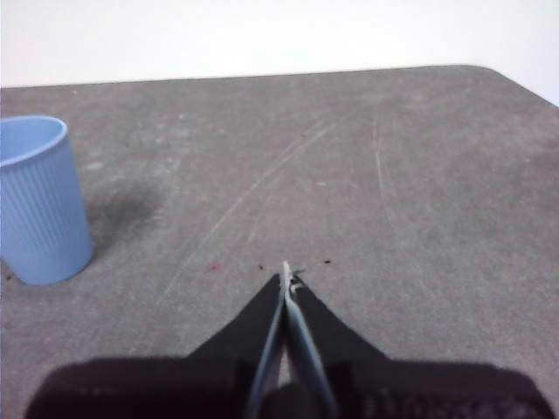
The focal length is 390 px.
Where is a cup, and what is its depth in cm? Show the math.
Pixel: (45, 240)
Edge pixels: (46, 116), (46, 284)
Span in pixels = 284 − 116 = 168 px
Physical span ≈ 12.2 cm
Depth = focal length × physical span ÷ span in pixels = 390 × 12.2 ÷ 168 = 28.3 cm
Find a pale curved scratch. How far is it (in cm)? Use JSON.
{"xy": [292, 150], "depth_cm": 46.7}
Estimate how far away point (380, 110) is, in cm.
56.2
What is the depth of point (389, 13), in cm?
68.2
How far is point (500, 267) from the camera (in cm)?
29.7
